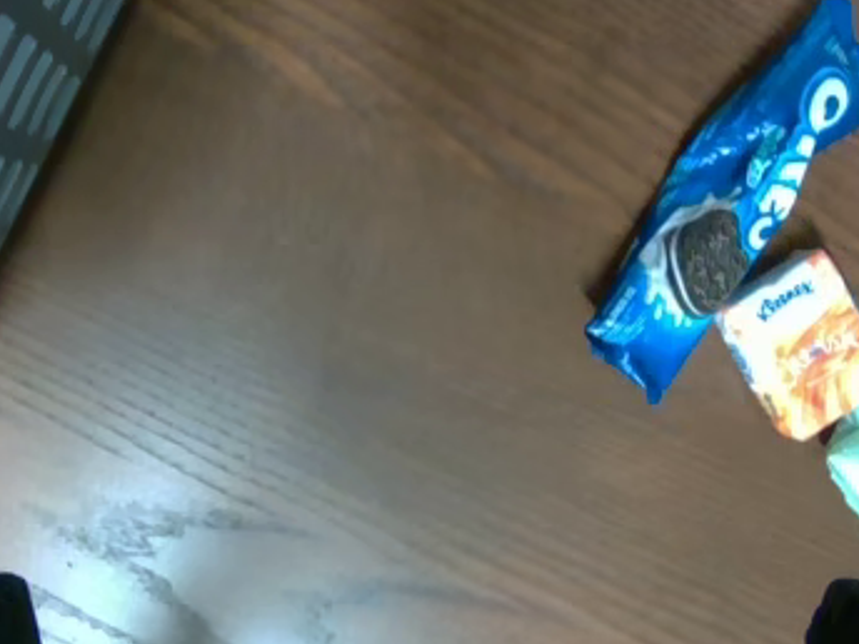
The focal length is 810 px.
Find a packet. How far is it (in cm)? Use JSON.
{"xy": [820, 93], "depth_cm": 34.2}
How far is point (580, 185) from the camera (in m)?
0.372
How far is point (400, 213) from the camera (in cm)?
36.4
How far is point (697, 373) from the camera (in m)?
0.387
